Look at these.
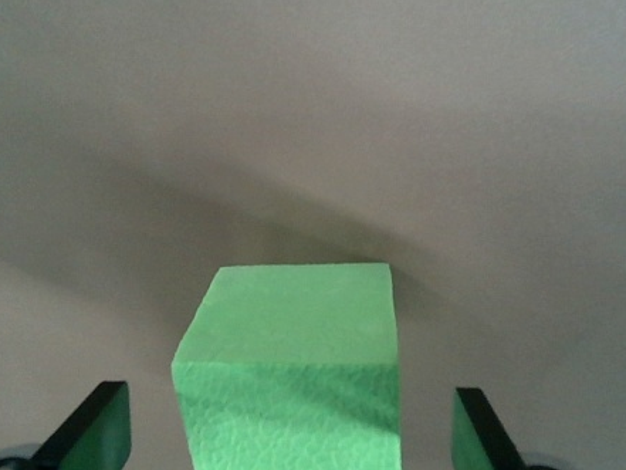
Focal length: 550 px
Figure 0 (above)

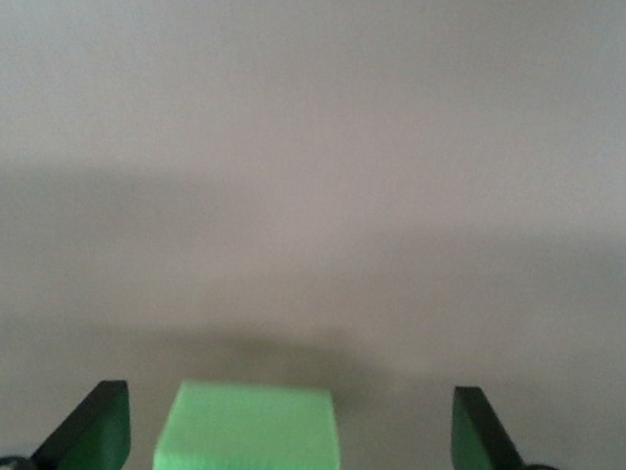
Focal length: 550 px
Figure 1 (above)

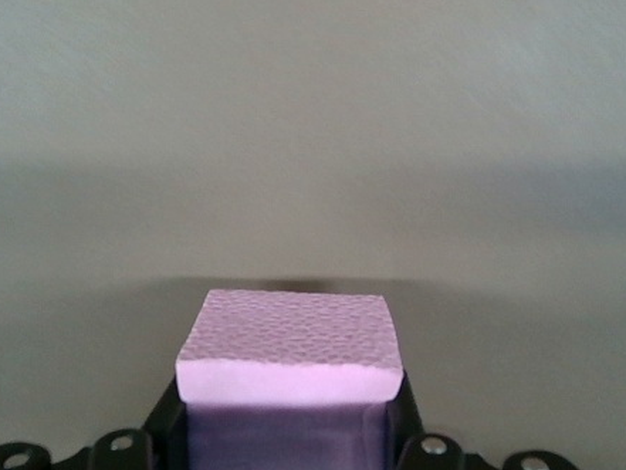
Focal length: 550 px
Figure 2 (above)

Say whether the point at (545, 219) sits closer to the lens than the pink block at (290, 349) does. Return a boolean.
false

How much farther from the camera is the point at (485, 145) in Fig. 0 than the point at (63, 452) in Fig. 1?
4.2 cm

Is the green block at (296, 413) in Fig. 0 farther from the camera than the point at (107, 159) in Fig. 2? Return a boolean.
false

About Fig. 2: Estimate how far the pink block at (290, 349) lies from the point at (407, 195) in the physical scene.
about 9.9 cm

